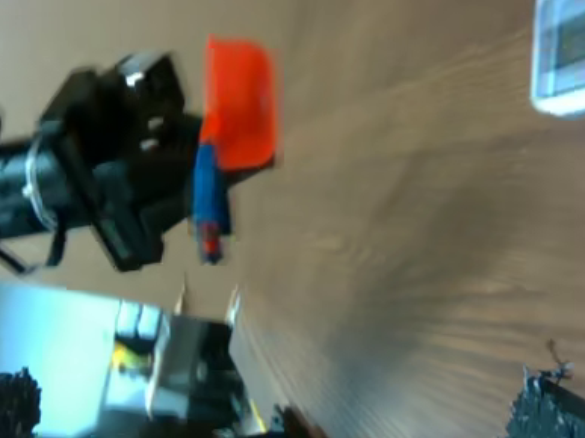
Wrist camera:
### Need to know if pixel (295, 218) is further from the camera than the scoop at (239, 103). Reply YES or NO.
YES.

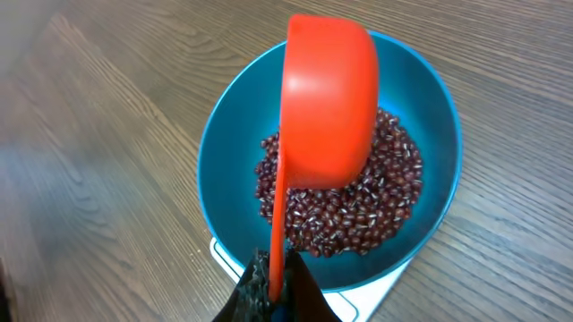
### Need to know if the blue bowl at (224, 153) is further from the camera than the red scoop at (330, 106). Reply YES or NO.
YES.

